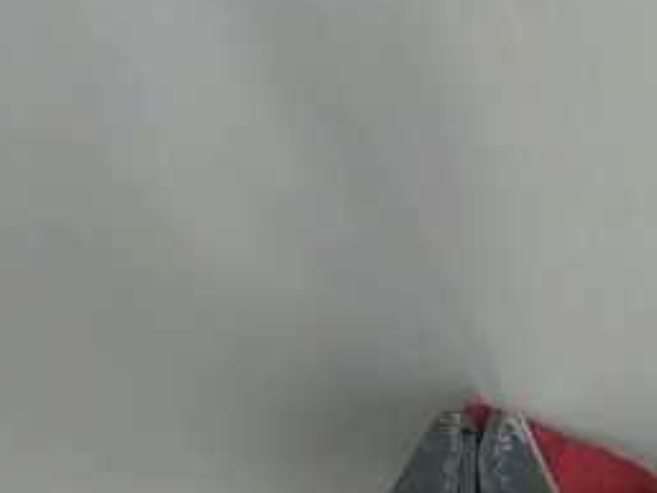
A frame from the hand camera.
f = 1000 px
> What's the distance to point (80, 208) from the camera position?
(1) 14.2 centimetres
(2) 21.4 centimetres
1
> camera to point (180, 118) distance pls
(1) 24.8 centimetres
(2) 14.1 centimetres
2
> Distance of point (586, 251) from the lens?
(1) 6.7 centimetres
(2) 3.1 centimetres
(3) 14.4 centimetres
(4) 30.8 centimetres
3
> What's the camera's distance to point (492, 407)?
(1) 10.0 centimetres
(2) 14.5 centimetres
2
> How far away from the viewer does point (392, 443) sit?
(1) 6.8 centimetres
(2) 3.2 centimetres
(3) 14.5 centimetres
3
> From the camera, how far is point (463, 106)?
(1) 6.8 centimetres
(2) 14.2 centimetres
2
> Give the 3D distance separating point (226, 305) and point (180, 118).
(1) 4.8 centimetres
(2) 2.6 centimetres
2
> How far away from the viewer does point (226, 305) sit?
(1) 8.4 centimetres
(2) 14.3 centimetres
2
